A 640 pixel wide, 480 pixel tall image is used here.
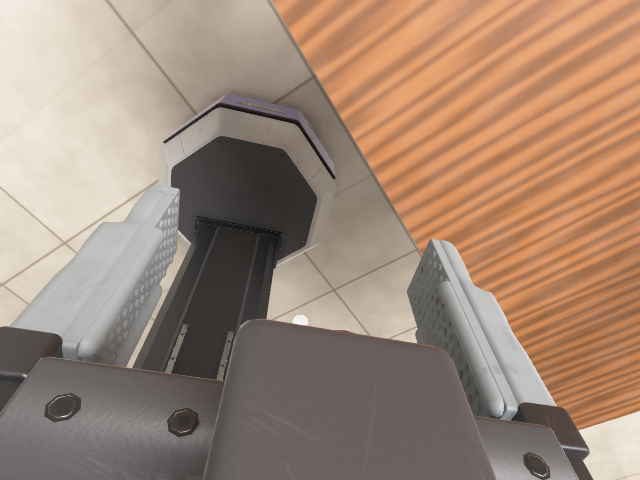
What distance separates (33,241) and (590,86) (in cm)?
170.3

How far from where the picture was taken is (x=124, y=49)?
1.13 metres

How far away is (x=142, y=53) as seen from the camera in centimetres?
113.8

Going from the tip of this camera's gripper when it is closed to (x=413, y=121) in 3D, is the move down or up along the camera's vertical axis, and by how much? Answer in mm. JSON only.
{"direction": "up", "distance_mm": 118}

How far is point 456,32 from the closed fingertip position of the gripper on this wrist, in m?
0.30

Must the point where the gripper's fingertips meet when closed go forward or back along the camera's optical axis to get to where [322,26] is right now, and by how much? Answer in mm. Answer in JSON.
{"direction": "forward", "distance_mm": 194}

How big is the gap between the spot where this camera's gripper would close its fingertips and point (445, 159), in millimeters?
307

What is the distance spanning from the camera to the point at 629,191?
441mm

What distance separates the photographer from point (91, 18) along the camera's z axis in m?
1.09

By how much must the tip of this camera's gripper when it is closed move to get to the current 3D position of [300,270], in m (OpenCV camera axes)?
(-0.068, 0.116, 1.395)

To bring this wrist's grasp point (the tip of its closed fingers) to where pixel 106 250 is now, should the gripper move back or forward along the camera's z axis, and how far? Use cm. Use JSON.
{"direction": "back", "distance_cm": 5.2}

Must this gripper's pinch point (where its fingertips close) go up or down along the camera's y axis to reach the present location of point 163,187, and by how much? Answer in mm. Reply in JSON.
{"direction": "up", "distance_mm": 20}

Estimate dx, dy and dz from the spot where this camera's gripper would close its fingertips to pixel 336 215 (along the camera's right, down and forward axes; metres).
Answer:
(0.065, -0.088, 1.266)

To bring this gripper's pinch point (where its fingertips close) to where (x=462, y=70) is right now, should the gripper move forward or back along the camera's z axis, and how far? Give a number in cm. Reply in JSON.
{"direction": "forward", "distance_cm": 21.5}

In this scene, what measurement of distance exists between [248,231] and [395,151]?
78.5cm

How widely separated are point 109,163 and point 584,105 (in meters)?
1.32

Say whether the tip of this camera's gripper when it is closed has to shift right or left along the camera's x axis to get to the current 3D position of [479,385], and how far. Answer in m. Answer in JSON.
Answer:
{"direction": "right", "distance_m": 0.047}

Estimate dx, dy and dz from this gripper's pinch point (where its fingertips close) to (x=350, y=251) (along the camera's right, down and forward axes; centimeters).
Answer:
(12.1, 4.1, 135.0)

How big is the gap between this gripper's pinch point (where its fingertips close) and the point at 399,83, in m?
0.28

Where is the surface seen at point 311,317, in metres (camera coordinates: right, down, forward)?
(-0.036, 0.324, 1.685)
